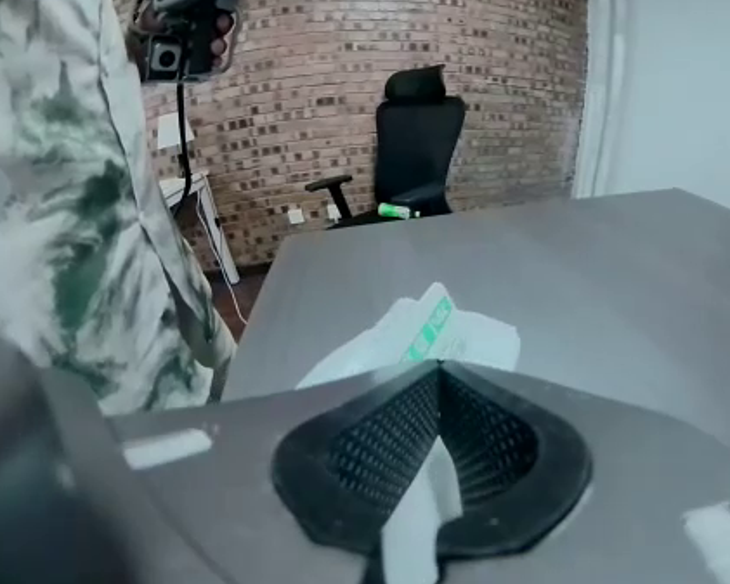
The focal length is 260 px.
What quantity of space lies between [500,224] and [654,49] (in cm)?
173.6

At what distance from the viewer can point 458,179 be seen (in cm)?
152.3

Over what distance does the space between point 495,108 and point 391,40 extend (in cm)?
77.3

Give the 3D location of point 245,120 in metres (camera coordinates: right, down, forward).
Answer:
(-0.722, -0.897, 1.271)

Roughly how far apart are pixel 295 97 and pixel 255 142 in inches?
13.34

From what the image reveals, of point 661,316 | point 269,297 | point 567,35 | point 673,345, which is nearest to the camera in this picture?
point 673,345

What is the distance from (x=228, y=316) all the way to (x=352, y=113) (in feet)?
4.437

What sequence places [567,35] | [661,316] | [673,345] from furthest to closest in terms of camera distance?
1. [567,35]
2. [661,316]
3. [673,345]

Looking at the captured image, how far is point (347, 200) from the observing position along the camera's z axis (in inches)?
62.19

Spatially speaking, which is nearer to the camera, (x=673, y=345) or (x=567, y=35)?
(x=673, y=345)

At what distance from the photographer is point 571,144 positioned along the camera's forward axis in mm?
1356

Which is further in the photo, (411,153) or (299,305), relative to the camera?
(411,153)

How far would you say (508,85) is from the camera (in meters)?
1.137

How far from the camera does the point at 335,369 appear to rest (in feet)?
0.475

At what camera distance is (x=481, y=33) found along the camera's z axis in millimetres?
957

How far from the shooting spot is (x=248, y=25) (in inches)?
37.77

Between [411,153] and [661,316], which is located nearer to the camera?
[661,316]

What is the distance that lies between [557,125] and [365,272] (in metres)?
2.001

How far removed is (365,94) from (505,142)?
38.49 inches

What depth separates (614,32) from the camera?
55.1 centimetres

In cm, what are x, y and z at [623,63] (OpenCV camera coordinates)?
(137.6, -125.0, 61.9)

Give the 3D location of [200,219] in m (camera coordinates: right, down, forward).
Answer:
(-1.056, -0.405, 1.575)

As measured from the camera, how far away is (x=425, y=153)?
3.251 feet
